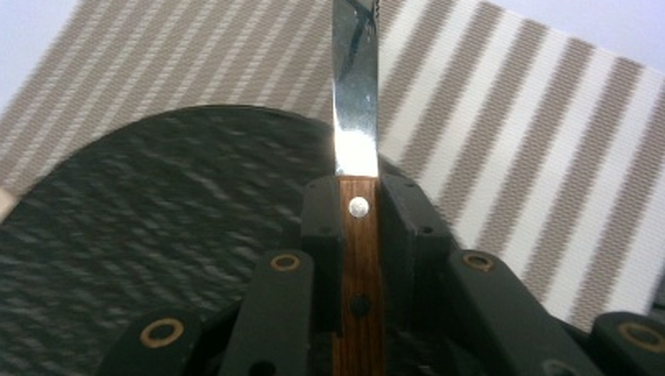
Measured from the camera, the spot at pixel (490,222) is 157 mm away.
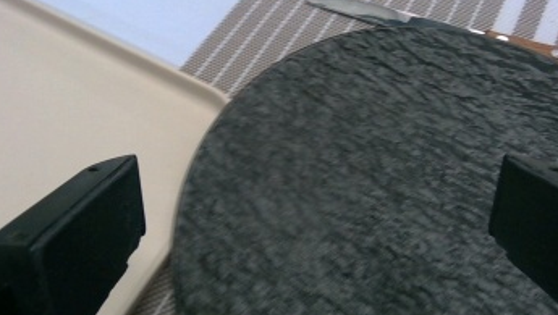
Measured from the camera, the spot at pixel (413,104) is 172 mm away.
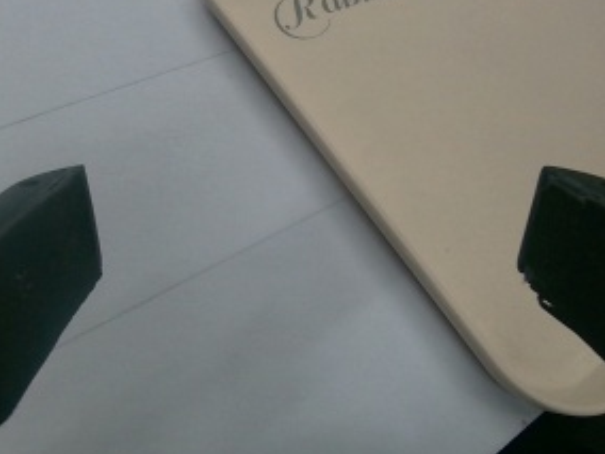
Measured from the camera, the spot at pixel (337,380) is 162 mm away.
